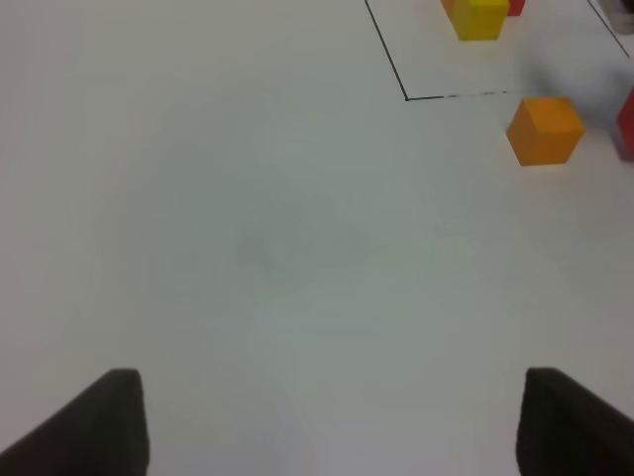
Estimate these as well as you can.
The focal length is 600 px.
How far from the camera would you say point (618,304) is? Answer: 419 mm
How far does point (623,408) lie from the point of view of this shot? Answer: 375 mm
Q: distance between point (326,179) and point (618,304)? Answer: 226 mm
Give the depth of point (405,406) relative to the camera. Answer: 367 mm
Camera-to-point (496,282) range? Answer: 425 mm
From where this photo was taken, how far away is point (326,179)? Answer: 473 mm
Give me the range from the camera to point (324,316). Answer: 401 mm
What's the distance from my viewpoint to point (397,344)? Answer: 391 mm
